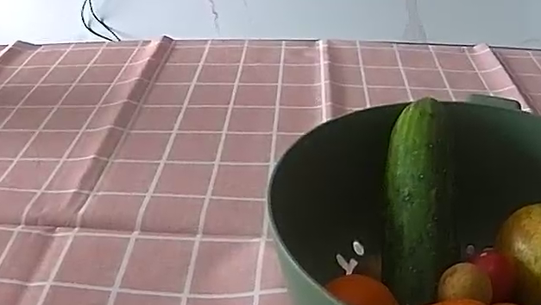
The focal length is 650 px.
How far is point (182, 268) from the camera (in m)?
0.36
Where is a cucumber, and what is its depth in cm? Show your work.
Position in the image: (419, 209)
Endpoints: (385, 205), (453, 205)
Size in pixels = 453 − 385 = 68 px
Physical size ≈ 3.3 cm
Distance from the camera = focal length × physical size ÷ size in pixels = 650 × 3.3 ÷ 68 = 31.5 cm
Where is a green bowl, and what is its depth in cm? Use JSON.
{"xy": [515, 159], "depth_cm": 34.8}
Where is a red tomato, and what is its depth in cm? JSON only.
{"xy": [500, 272], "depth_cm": 27.7}
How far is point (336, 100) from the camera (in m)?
0.55
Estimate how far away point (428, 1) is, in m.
1.78
